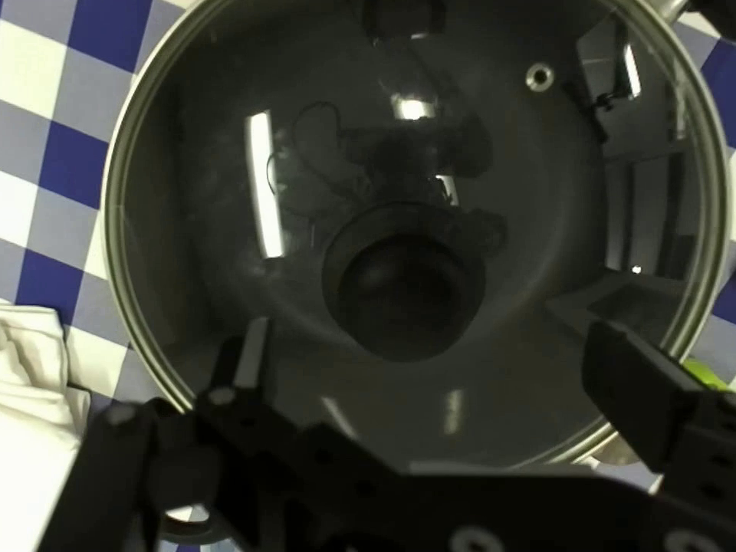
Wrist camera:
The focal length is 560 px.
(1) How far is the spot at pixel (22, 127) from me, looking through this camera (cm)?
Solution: 32.0cm
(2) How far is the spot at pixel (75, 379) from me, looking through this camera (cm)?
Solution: 37.4cm
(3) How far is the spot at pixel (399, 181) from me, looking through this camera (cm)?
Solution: 30.9cm
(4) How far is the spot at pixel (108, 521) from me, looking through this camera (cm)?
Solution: 8.0cm
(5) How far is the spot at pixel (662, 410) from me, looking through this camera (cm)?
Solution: 13.2cm
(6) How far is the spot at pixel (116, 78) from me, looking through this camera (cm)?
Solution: 31.0cm
